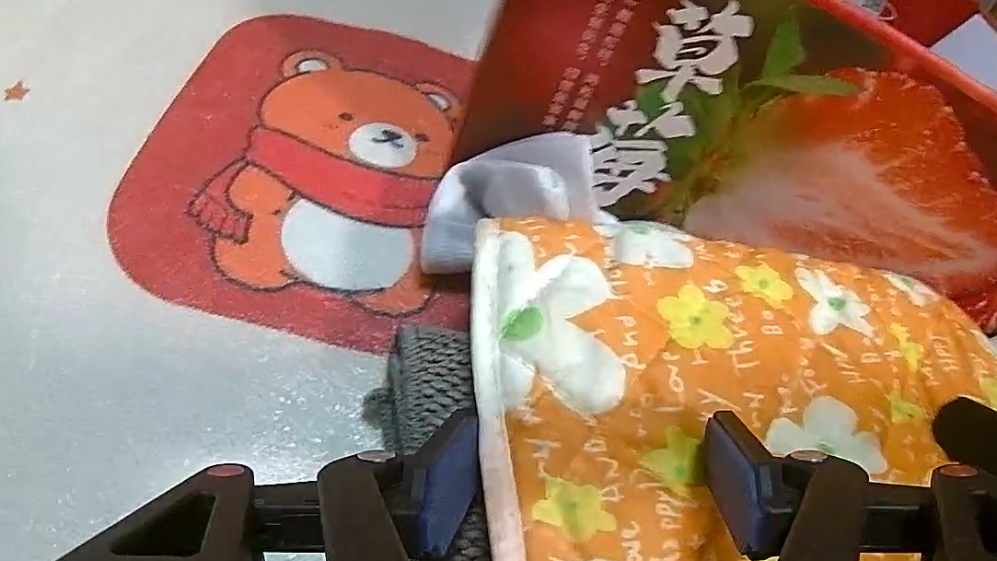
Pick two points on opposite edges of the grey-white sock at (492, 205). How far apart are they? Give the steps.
Real size ≈ 5.7 cm
Endpoints: (423, 228), (593, 173)
Size in pixels = √((593 − 423)² + (228 − 173)²) = 179 px
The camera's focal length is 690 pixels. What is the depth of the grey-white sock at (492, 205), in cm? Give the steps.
Distance from the camera = focal length × real size / size in pixels = 690 × 5.7 / 179 = 22.0 cm
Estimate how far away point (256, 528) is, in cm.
8.1
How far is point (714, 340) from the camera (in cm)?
16.6
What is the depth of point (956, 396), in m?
0.18
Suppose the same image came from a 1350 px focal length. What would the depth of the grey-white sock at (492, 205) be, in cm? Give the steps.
Distance from the camera = focal length × real size / size in pixels = 1350 × 5.7 / 179 = 43.0 cm
